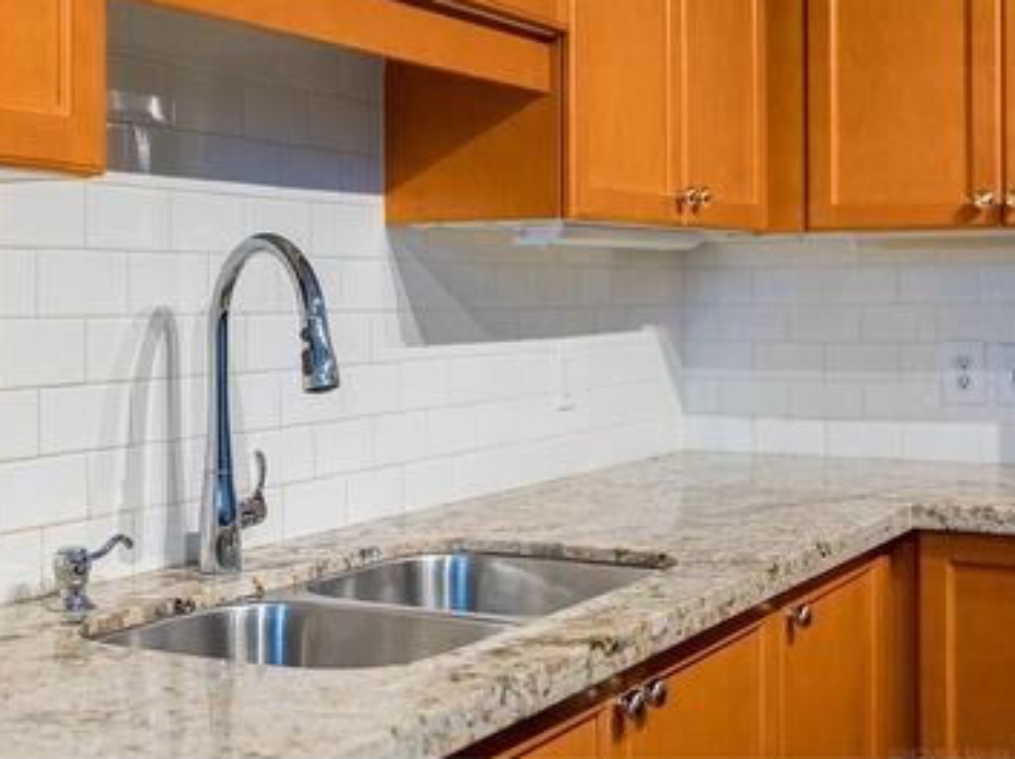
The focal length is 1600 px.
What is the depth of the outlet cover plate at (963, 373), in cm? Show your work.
Edges: (966, 341), (966, 404)
Physical span ≈ 13.2 cm
Span in the image = 404 - 341 = 63 px
Distance from the camera = focal length · physical span / span in the image = 1600 · 13.2 / 63 = 335.2 cm
